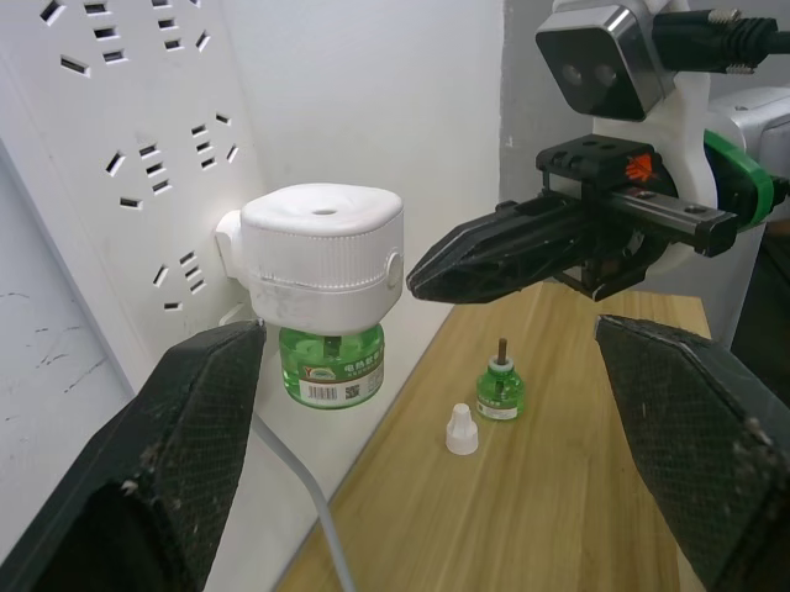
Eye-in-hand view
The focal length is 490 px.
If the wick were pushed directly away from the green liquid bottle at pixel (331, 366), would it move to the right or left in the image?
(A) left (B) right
(B) right

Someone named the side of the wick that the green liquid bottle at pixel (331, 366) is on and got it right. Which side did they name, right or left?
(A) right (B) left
(B) left

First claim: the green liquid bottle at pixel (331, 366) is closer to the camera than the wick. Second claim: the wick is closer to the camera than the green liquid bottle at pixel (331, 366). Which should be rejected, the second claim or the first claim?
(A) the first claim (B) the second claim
(B) the second claim

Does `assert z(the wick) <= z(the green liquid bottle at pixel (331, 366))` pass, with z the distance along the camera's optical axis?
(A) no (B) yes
(A) no

